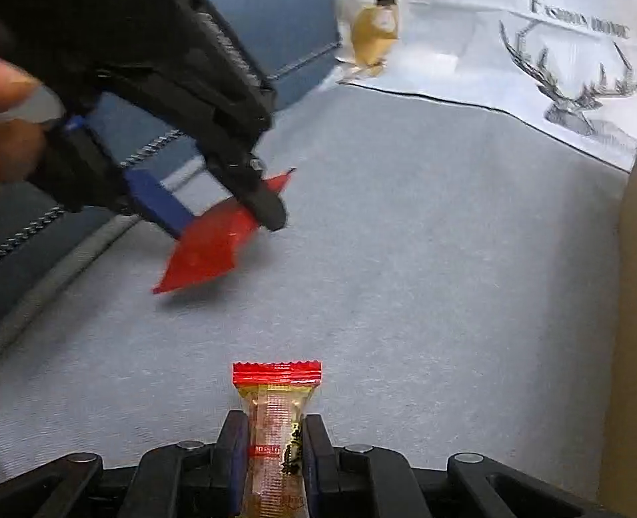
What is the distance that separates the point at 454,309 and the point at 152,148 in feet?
0.74

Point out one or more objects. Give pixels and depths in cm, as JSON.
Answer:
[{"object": "red packet", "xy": [214, 245], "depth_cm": 22.3}, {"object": "slim yellow candy", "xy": [275, 461], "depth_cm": 12.6}]

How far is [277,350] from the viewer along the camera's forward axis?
23.6cm

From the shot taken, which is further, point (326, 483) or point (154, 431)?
point (154, 431)

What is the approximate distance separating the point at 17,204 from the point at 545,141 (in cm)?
41.6

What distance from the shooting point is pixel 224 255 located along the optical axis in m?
0.22

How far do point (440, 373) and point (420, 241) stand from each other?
0.336 feet

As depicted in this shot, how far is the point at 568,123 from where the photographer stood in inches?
17.80

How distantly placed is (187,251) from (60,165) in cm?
7.4

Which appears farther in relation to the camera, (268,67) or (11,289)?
(268,67)

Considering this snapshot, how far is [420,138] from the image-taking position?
1.338 ft

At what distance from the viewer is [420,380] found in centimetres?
22.2

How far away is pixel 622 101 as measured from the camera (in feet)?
1.59

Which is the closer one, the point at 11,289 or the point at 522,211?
the point at 11,289

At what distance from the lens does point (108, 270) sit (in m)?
0.29

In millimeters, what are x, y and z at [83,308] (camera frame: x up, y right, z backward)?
(-26, -133, -259)

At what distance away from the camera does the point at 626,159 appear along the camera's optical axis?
40.4cm

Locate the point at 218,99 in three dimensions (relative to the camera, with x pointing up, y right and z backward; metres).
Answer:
(0.055, -0.033, -0.162)
